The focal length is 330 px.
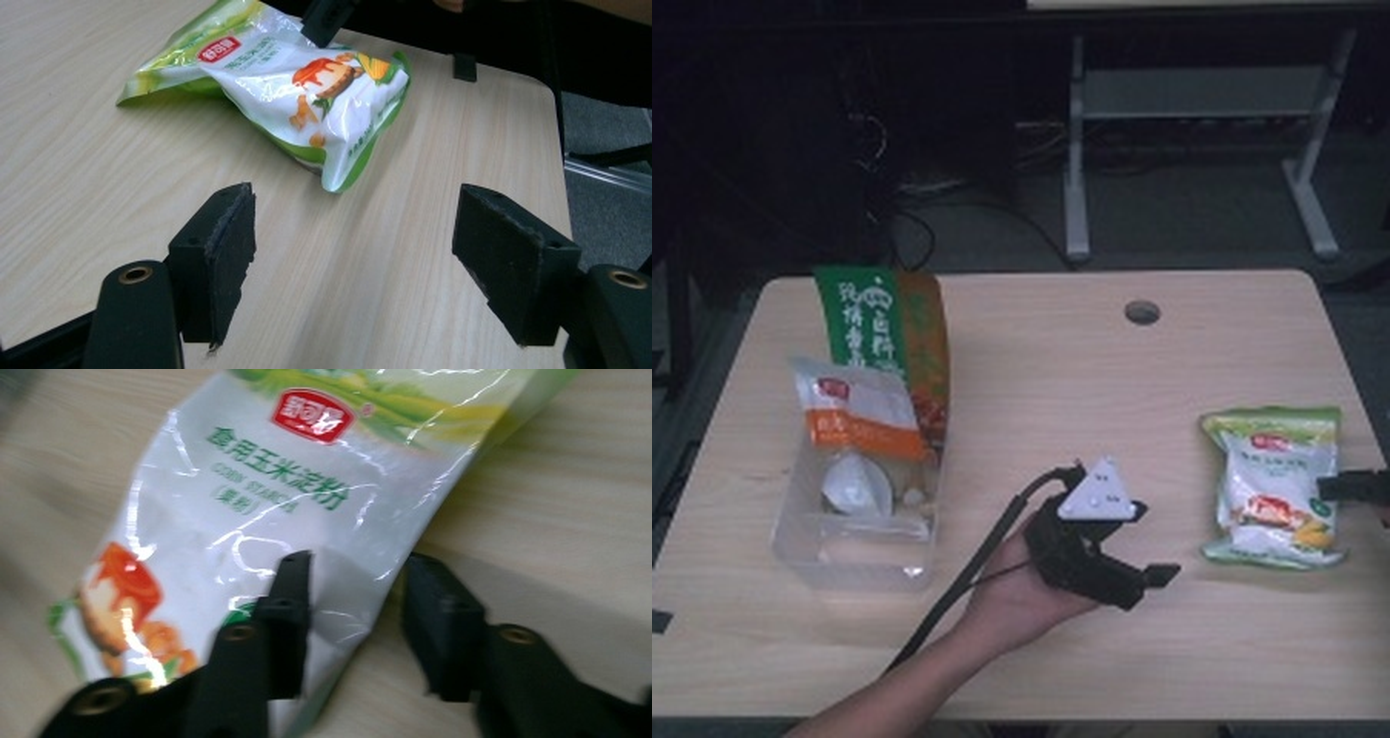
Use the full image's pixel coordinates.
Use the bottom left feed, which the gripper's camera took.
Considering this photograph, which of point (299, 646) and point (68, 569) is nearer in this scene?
point (299, 646)

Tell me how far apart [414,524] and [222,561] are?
0.06 m

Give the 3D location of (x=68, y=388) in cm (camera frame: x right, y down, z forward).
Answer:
(-23.5, -15.2, 30.3)

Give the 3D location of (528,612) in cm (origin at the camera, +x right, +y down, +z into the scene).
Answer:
(6.7, 1.9, 11.0)

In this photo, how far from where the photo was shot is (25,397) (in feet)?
1.09

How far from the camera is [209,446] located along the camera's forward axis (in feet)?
0.45

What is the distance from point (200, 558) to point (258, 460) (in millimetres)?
51

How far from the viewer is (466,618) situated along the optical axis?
69 mm

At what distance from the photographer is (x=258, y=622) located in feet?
0.23

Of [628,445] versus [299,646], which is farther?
[628,445]

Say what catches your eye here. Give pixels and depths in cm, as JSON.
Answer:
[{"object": "starch bag", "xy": [292, 514], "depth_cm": 10.0}]

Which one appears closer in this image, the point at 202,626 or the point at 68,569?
the point at 202,626

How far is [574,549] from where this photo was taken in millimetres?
110

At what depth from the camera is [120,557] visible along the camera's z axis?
12.2 cm

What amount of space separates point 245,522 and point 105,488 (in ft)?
0.61

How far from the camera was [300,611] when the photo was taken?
0.07 metres

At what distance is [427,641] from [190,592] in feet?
0.22

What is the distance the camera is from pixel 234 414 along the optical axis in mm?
141
